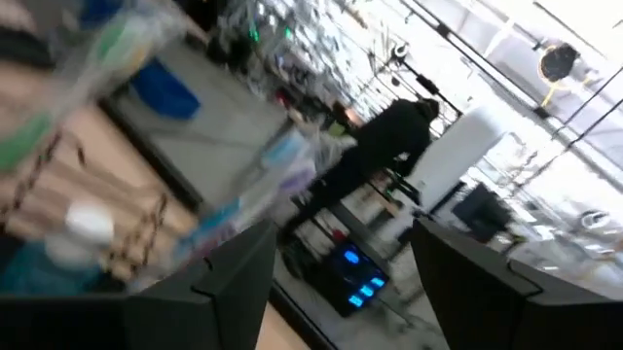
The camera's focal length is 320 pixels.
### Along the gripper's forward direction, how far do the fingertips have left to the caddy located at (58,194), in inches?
About 6.6 inches.

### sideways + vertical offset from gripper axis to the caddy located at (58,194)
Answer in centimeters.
Left by 24.5 centimeters; down by 6.0 centimeters.

